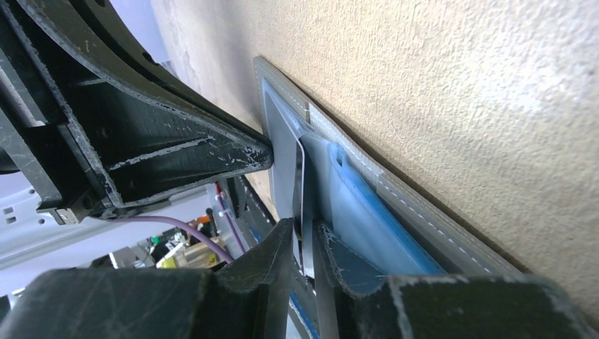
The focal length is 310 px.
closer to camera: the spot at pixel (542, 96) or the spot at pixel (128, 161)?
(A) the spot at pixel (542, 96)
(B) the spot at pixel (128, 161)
A
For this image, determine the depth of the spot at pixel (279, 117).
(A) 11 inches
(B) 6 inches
B
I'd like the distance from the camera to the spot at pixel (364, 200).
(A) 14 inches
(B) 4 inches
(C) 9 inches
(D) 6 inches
B
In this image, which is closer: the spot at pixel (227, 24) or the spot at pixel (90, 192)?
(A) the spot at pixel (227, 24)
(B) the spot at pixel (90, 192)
B
